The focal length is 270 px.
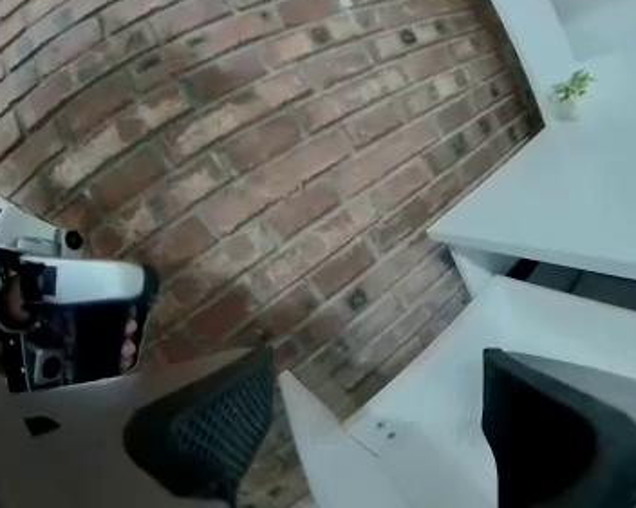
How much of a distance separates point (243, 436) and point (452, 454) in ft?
1.146

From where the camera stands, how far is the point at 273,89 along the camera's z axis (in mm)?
369

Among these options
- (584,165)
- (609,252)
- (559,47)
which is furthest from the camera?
(559,47)

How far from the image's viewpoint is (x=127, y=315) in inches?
7.51

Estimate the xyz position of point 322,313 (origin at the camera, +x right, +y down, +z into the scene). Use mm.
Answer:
(6, 99, 455)

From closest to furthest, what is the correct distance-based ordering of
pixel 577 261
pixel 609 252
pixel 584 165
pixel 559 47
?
pixel 609 252
pixel 577 261
pixel 584 165
pixel 559 47

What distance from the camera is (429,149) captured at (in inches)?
17.93

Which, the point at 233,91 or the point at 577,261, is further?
the point at 233,91

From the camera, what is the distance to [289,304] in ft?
1.433

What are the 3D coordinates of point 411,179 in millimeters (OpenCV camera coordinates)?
(165, -132, 456)

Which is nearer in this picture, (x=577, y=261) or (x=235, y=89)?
(x=577, y=261)

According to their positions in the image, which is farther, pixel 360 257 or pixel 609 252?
pixel 360 257

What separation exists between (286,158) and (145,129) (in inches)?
8.13

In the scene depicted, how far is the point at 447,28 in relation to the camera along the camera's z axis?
41.9cm

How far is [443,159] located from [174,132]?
46.3 centimetres

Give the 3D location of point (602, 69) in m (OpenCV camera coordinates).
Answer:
(0.604, -0.387, 0.309)

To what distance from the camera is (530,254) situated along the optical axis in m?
0.203

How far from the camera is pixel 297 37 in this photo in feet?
1.179

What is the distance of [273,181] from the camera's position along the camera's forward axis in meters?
0.395

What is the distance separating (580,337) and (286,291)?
1.373 feet

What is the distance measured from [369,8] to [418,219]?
1.350 feet

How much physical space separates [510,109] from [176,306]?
0.796 meters

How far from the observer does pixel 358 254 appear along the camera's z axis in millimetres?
452
